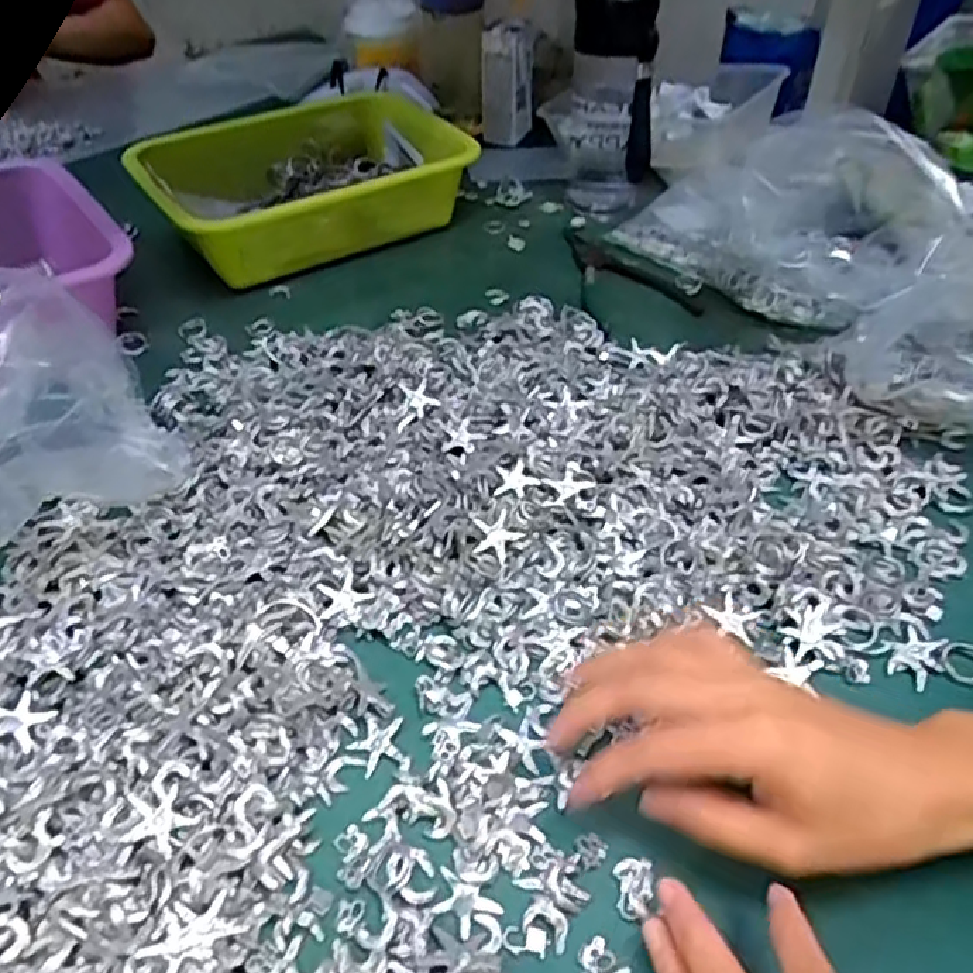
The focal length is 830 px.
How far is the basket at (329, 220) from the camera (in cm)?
74.5
